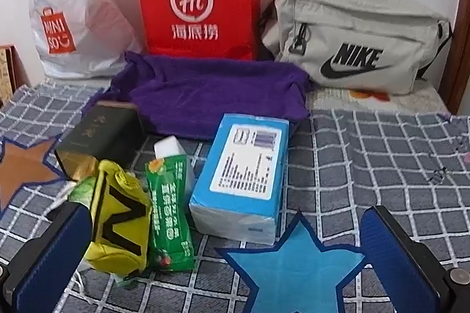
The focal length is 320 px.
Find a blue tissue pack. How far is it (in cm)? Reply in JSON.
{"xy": [235, 200], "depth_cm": 31.2}
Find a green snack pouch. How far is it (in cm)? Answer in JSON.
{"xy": [169, 246], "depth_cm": 29.7}
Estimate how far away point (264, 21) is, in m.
0.642
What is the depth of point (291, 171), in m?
0.412
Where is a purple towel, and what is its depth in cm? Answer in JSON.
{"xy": [184, 96], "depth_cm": 58.6}
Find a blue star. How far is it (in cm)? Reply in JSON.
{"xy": [298, 279], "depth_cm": 28.0}
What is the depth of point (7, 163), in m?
0.460
